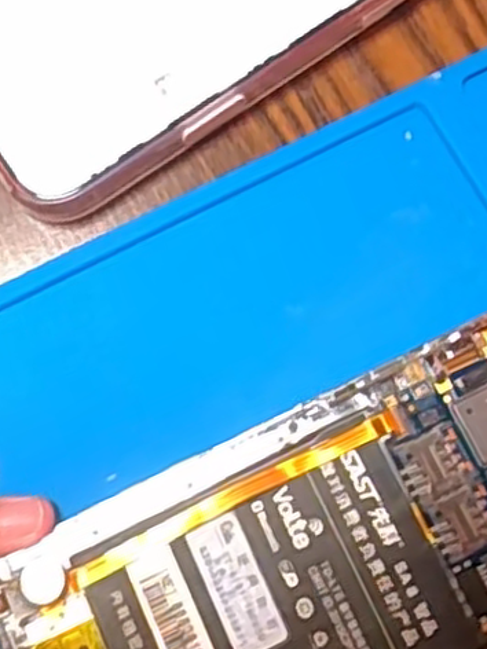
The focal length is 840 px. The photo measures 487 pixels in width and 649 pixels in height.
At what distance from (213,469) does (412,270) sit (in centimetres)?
7.0

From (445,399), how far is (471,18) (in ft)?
0.354

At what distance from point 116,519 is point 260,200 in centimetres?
8.5

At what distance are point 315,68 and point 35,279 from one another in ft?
0.306

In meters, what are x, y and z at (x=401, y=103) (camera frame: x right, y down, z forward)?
(0.042, -0.059, 0.218)

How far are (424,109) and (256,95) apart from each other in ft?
0.147

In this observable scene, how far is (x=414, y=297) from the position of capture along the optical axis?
21.0 cm

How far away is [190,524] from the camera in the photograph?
0.629 feet

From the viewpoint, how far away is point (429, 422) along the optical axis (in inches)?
7.71

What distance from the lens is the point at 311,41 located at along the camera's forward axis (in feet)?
0.700

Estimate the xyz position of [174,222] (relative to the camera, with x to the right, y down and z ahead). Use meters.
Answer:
(-0.018, -0.026, 0.211)

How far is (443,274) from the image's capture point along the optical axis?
0.210 metres

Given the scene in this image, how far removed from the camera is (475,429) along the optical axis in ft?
0.642

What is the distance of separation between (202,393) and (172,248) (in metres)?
0.037

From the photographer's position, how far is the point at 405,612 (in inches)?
7.51

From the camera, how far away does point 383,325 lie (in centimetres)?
20.9

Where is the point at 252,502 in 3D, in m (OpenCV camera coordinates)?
(0.002, 0.040, 0.194)

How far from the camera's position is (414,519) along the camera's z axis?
7.60 inches
